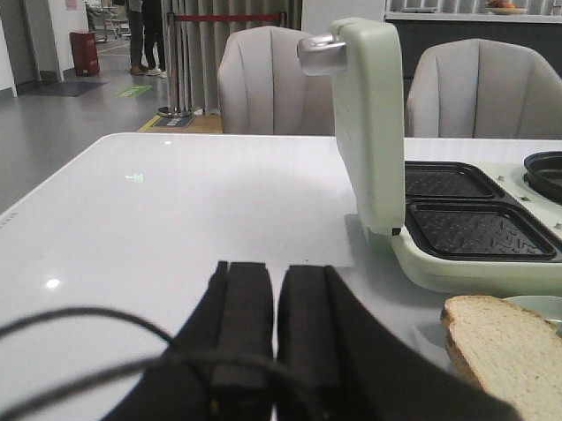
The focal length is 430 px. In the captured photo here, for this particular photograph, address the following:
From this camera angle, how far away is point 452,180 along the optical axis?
544 mm

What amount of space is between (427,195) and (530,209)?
4.07 inches

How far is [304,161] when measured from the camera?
76.3 cm

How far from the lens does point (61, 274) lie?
1.460 feet

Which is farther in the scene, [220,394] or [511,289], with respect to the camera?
[511,289]

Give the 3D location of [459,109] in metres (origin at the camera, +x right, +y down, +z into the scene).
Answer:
(0.552, -0.311, 1.334)

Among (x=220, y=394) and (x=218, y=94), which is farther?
(x=218, y=94)

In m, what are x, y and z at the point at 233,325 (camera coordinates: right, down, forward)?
(-0.009, 0.023, 0.088)

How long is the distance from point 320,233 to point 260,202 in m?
0.116

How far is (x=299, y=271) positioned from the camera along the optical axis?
0.109 metres

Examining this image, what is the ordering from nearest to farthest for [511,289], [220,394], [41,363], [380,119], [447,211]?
[220,394], [380,119], [41,363], [511,289], [447,211]

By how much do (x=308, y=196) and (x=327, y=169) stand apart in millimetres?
120

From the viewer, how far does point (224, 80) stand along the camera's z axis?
1.559 metres

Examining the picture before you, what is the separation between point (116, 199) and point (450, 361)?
18.27 inches

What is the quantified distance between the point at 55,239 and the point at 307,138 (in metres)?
0.531

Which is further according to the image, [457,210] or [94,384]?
[457,210]

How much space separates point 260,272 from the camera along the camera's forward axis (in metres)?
0.107

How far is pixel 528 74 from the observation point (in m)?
1.278

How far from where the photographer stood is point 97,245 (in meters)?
0.497

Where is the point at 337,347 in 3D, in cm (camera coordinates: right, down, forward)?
(1.1, 2.6, 8.4)

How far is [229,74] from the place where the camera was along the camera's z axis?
1568 millimetres

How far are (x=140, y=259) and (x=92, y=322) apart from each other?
0.101 metres

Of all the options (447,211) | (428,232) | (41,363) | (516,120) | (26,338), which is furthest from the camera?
(516,120)
